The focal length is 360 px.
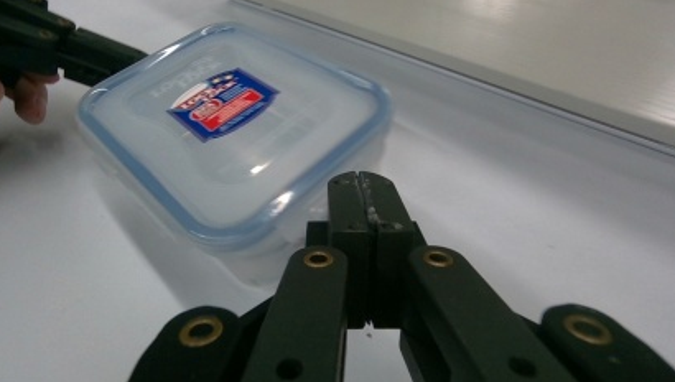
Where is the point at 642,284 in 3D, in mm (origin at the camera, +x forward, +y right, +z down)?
(129, 111, 34)

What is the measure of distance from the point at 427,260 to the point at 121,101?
0.473ft

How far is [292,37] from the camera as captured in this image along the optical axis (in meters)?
0.27

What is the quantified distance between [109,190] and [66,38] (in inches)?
3.11

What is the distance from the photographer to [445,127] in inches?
7.59

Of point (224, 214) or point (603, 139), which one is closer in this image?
point (224, 214)

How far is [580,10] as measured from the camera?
226 millimetres

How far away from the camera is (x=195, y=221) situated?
10.9 cm

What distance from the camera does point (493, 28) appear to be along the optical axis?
0.22 m

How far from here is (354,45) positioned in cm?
25.5

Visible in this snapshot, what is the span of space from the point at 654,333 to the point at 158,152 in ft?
0.59

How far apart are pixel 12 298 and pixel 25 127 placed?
149 millimetres

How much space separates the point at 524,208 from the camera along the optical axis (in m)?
0.16

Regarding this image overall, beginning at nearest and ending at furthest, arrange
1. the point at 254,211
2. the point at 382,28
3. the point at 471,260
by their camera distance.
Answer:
the point at 254,211
the point at 471,260
the point at 382,28

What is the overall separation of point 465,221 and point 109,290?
16.1 cm

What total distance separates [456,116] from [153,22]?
294mm

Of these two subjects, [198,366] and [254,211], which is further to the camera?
[254,211]

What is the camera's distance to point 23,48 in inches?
6.52

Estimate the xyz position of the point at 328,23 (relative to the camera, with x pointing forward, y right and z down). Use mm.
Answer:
(262, -7, -123)

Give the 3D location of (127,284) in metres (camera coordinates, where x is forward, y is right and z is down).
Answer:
(0.160, -0.094, 0.042)

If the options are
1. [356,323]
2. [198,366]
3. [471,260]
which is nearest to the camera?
[198,366]

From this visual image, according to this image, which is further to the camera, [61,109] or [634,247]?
[61,109]

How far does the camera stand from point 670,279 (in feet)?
0.42
